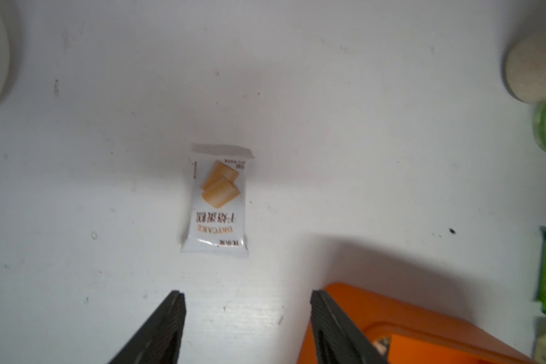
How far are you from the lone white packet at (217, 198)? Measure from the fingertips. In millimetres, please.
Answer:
79 mm.
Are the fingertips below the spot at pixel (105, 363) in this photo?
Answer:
No.
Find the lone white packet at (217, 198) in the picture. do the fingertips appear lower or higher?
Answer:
Lower.
